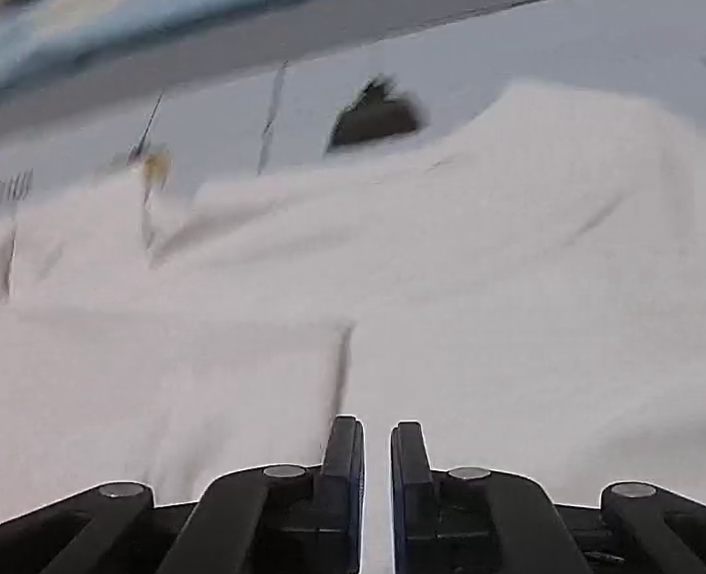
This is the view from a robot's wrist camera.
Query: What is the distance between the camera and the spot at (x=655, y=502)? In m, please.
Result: 0.09m
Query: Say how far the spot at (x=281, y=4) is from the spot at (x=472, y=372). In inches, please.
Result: 16in
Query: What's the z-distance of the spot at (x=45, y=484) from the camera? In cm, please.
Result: 33cm
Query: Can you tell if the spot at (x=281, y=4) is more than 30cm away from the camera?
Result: Yes
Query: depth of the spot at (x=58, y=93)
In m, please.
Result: 0.60m
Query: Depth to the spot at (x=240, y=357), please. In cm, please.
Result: 34cm
